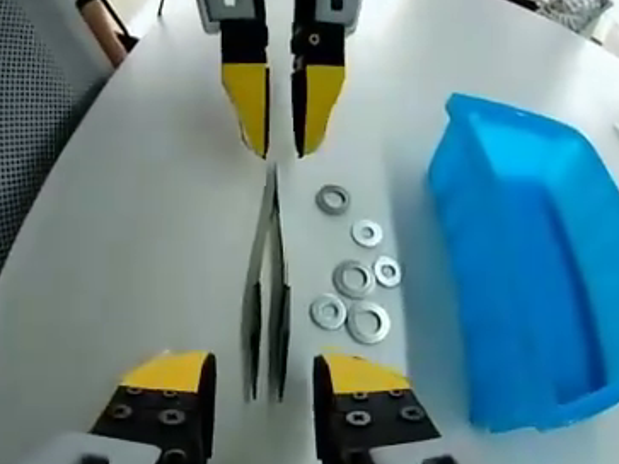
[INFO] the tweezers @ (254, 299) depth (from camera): 15 centimeters
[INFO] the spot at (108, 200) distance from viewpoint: 16 centimeters
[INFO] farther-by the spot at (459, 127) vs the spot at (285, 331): 2 centimeters
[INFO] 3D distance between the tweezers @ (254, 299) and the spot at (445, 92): 24 centimeters
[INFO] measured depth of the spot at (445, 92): 28 centimeters
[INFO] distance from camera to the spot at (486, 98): 29 centimeters
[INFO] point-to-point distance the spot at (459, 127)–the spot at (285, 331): 13 centimeters
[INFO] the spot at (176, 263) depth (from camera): 15 centimeters
